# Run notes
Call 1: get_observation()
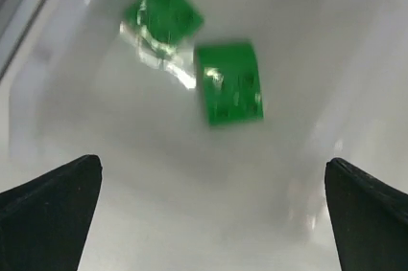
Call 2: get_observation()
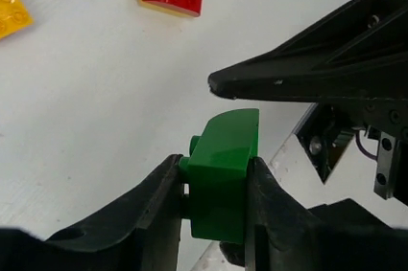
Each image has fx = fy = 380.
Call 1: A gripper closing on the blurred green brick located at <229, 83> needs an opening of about 3.9 centimeters.
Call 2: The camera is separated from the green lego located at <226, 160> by 12.4 centimeters.
